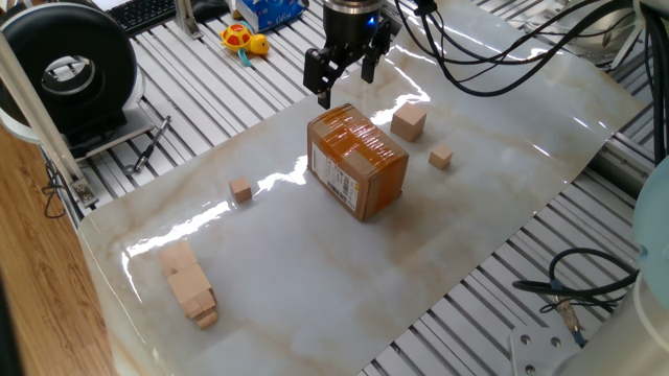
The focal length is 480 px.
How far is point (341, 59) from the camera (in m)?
0.663
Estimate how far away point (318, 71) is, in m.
0.647
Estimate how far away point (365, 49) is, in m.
0.677
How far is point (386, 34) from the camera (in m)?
0.701
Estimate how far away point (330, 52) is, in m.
0.648
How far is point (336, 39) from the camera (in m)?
0.633
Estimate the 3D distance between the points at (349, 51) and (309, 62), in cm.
5.6
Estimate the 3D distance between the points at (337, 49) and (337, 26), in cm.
3.7
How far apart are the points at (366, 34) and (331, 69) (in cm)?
7.1
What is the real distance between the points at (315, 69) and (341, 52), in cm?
4.5
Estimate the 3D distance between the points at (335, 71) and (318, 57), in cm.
4.4
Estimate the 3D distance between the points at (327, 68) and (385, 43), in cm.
10.3
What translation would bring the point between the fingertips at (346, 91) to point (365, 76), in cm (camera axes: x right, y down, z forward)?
3.0, -2.6, 1.5
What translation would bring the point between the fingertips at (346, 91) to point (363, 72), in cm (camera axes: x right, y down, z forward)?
2.7, -3.2, 1.4
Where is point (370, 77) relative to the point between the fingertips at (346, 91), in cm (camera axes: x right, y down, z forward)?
3.7, -2.2, 0.6
